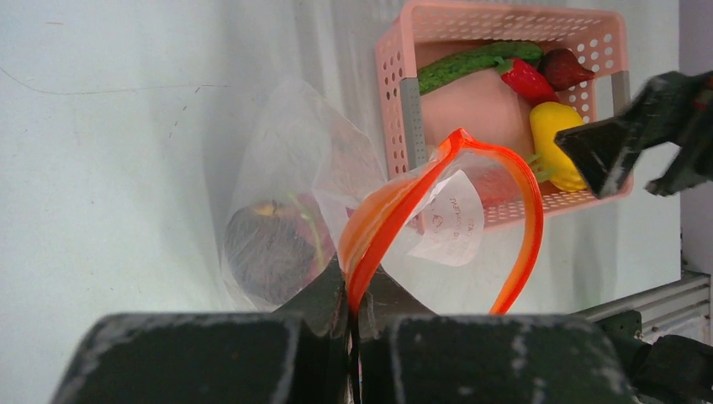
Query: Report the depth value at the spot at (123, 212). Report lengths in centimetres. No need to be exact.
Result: 29
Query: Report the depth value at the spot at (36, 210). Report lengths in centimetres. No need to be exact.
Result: 27
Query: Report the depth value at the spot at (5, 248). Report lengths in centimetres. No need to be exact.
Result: 27
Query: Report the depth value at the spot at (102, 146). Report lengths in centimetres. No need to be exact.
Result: 29
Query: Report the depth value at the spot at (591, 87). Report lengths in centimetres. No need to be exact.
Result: 44
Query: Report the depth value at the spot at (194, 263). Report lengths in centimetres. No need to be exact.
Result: 32
